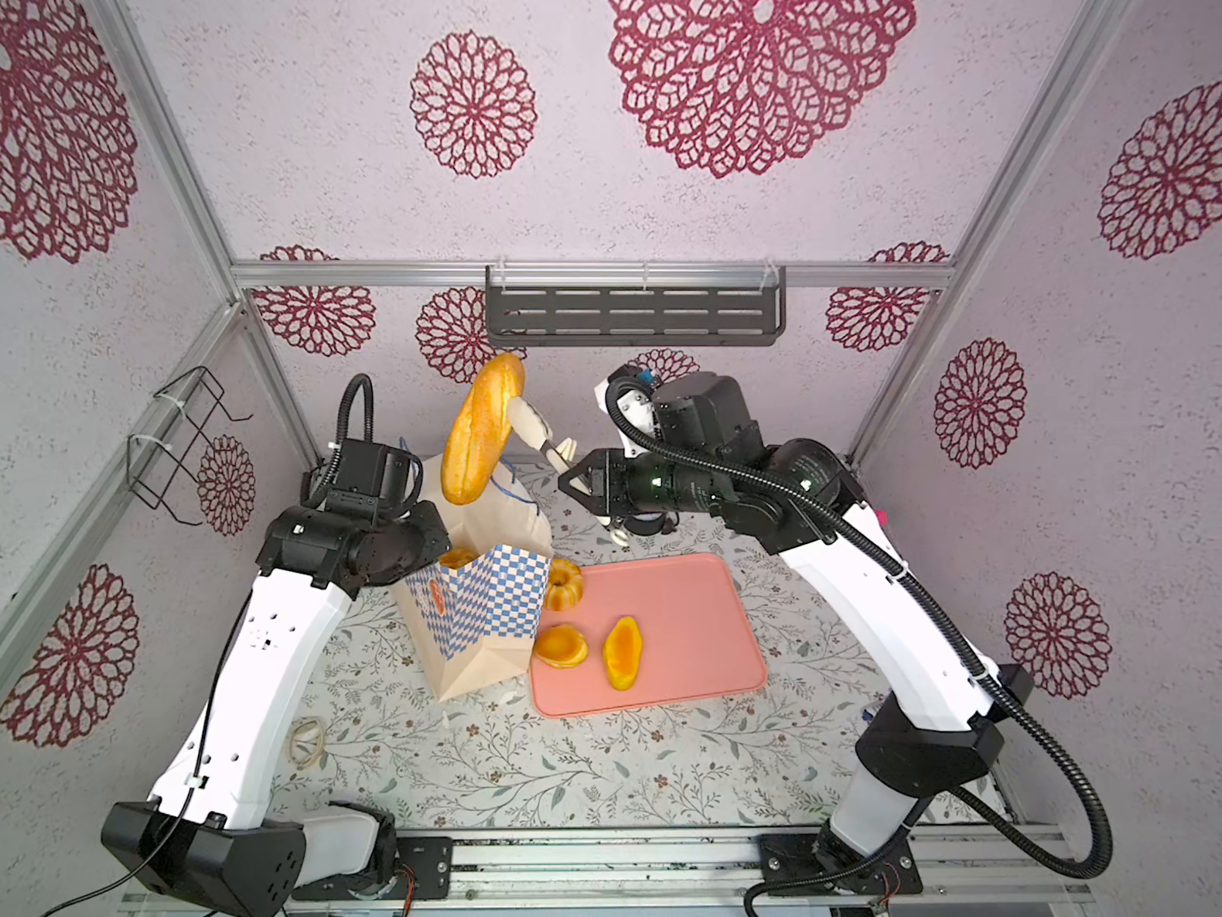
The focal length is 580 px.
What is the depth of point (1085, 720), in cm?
75.2
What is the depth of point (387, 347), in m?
1.074
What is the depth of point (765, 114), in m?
0.793
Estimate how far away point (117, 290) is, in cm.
72.8
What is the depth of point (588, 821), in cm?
79.6
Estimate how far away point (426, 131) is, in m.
0.805
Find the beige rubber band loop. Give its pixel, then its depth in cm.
(293, 729), 85.7 cm
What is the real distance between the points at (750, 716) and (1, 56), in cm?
119.3
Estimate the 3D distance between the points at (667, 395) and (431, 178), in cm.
62.4
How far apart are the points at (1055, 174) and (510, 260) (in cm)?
78.2
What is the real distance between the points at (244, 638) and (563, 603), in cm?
60.4
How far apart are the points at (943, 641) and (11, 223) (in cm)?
94.4
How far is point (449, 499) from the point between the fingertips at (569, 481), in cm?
17.9
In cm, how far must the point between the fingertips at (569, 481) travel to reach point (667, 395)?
20.5
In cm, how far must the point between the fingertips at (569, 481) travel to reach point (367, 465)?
21.9
